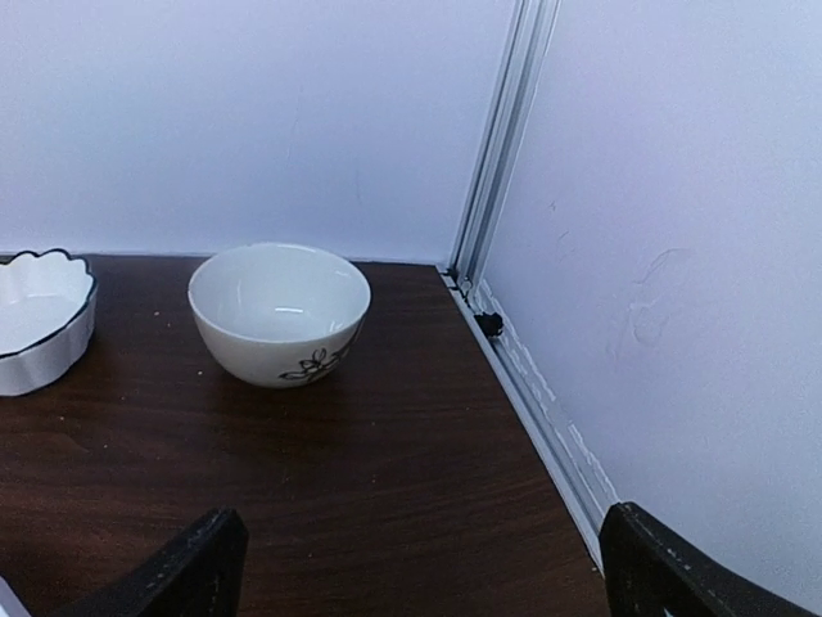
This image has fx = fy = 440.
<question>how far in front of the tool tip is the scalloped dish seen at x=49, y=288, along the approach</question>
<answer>18.4 cm.</answer>
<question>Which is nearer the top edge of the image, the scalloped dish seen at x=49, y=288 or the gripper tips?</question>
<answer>The scalloped dish seen at x=49, y=288.</answer>
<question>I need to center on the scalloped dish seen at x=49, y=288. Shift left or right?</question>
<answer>Left.</answer>
